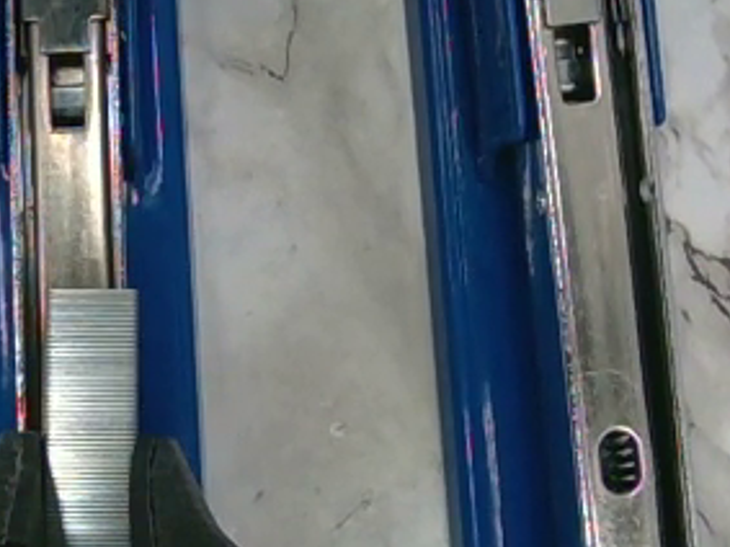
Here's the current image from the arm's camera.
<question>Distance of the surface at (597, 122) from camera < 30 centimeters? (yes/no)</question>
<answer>yes</answer>
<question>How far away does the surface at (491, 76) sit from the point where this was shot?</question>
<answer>16.7 centimeters</answer>
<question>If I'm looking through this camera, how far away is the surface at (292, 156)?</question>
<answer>18.4 centimeters</answer>
